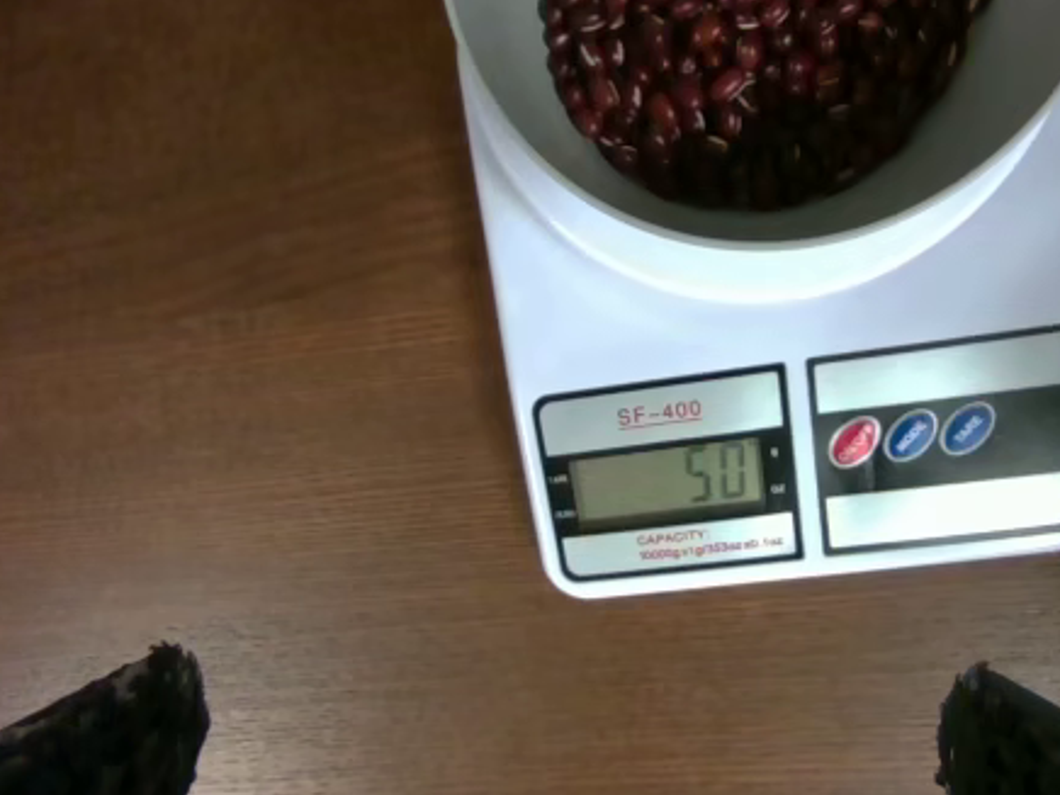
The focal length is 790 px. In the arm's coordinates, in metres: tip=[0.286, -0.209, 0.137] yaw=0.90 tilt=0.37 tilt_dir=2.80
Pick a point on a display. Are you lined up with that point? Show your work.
Display: at (691, 482)
Spot straight below the gripper: (639, 498)
Offset right in the image ≈ 0.014 m
Offset up in the image ≈ 0.005 m
Image right, in the arm's axes = (cos(yaw), sin(yaw)) = (cos(0.90), sin(0.90)) = (0.622, 0.783)
Image up, in the arm's axes = (-sin(yaw), cos(yaw)) = (-0.783, 0.622)
Move = offset right · image right + offset up · image up = 0.014 · (0.622, 0.783) + 0.005 · (-0.783, 0.622) = (0.005, 0.014) m
New position = tip + move = (0.286, -0.209) + (0.005, 0.014) = (0.291, -0.195) m
Length of the move = √(0.005² + 0.014²) = 0.015 m
Lined up (within 0.02 m)? 0.015 < 0.02, so yes
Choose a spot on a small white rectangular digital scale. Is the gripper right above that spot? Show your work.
Small white rectangular digital scale: at (847, 433)
Spot straight below the gripper: (639, 498)
Offset right in the image ≈ 0.055 m
Offset up in the image ≈ 0.019 m
Image right, in the arm's axes = (cos(yaw), sin(yaw)) = (cos(0.90), sin(0.90)) = (0.622, 0.783)
Image up, in the arm's axes = (-sin(yaw), cos(yaw)) = (-0.783, 0.622)
Move = offset right · image right + offset up · image up = 0.055 · (0.622, 0.783) + 0.019 · (-0.783, 0.622) = (0.019, 0.055) m
New position = tip + move = (0.286, -0.209) + (0.019, 0.055) = (0.305, -0.154) m
Length of the move = √(0.019² + 0.055²) = 0.058 m
Lined up (within 0.02 m)? 0.058 ≥ 0.02, so no
